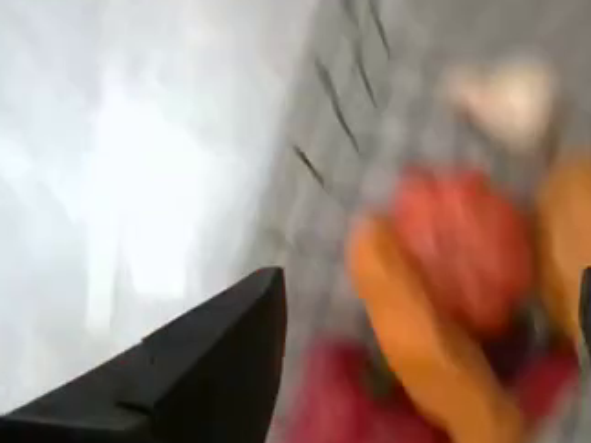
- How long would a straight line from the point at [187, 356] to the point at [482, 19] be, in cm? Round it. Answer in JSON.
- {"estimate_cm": 29}
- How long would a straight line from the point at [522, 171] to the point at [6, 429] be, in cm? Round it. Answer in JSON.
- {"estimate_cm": 31}
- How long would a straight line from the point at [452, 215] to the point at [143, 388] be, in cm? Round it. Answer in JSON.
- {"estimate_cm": 20}
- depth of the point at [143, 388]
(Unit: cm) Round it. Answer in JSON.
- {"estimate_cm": 7}
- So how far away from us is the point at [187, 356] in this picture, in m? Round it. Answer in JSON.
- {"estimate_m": 0.07}
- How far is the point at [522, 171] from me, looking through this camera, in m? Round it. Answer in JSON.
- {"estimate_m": 0.31}
